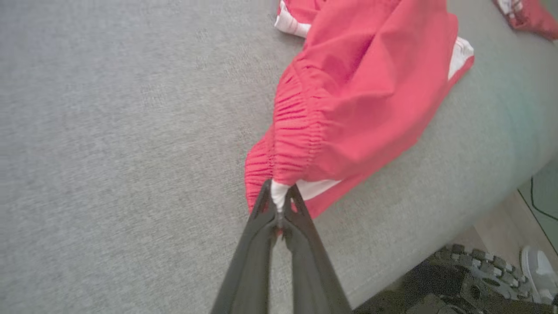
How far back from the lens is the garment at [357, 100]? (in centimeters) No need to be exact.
Approximately 10cm
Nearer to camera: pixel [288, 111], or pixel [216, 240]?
Pixel [288, 111]
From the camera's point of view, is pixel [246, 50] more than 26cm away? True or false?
False
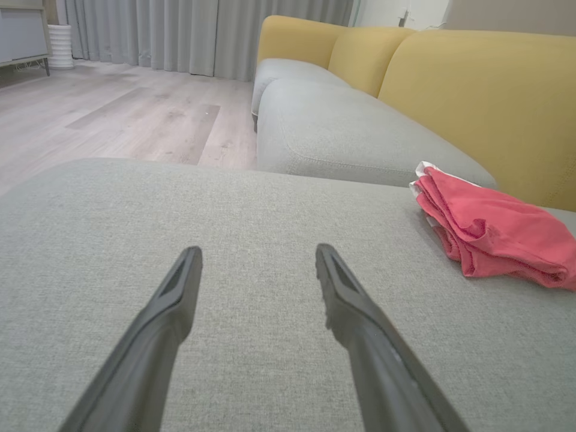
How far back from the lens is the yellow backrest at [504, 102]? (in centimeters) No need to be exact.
Approximately 85cm
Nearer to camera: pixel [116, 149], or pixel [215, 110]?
Pixel [116, 149]
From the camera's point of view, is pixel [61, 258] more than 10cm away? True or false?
True
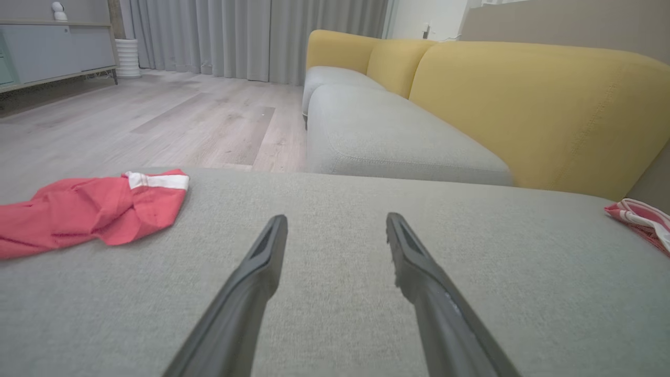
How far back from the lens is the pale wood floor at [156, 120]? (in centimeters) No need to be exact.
Approximately 161cm
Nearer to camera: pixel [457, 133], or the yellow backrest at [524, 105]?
The yellow backrest at [524, 105]
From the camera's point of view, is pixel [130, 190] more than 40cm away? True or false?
False
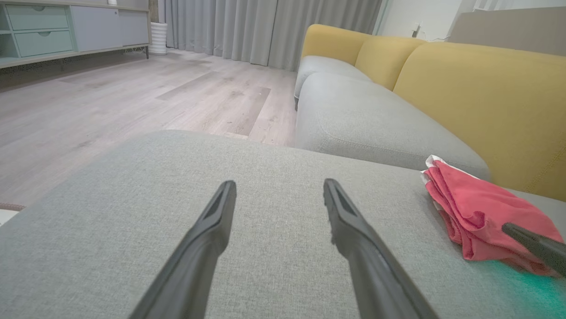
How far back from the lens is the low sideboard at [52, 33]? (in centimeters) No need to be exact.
Approximately 145cm
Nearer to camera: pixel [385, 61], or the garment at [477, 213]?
The garment at [477, 213]
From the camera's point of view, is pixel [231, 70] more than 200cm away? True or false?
True
